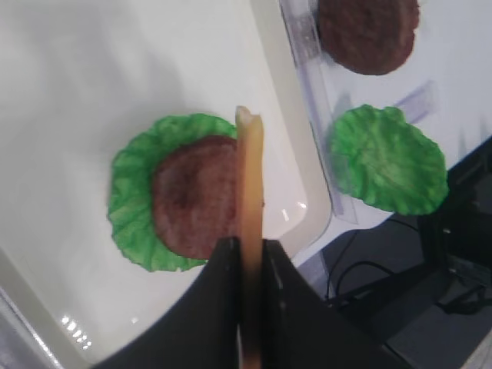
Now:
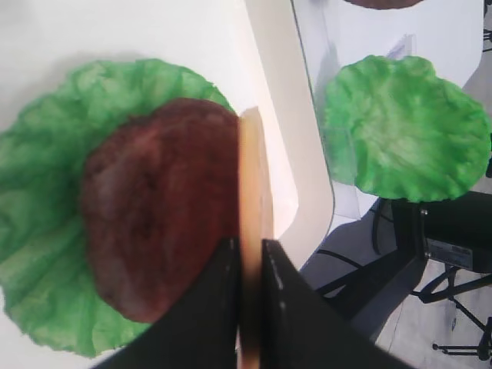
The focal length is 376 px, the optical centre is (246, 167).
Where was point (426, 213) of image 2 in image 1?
[448, 232]
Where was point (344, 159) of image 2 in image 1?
[346, 177]
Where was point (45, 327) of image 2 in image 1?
[128, 249]
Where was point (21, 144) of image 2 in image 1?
[128, 155]
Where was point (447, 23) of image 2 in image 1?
[480, 64]
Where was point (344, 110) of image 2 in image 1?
[347, 140]
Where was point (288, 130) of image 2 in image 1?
[298, 153]
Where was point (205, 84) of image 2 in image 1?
[229, 126]
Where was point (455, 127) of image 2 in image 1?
[423, 160]
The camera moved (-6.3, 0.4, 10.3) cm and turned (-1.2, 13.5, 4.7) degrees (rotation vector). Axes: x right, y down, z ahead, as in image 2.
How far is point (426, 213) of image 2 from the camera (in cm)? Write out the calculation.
In image 1: (448, 232)
Lens distortion: small
Corrected for the turn = (448, 232) rotated by (1.2, -13.5, -4.7) degrees = (348, 207)
Shift in x = 348 − 426 = -78 px
Pixels from centre = 348 − 246 = 102 px
Depth = (focal length × move right − pixels from centre × move ahead) ÷ shift = (376 × (-6.3) − 102 × 10.3) ÷ (-78) = (-2368.8 − 1050.6) ÷ (-78) = -3419.4 ÷ (-78) = 43.8 cm
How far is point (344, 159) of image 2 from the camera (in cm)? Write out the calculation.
In image 1: (346, 177)
Lens distortion: small
Corrected for the turn = (346, 177) rotated by (1.2, -13.5, -4.7) degrees = (255, 165)
Shift in x = 255 − 344 = -89 px
Pixels from centre = 255 − 246 = 9 px
Depth = (focal length × move right − pixels from centre × move ahead) ÷ shift = (376 × (-6.3) − 9 × 10.3) ÷ (-89) = (-2368.8 − 92.7) ÷ (-89) = -2461.5 ÷ (-89) = 27.7 cm
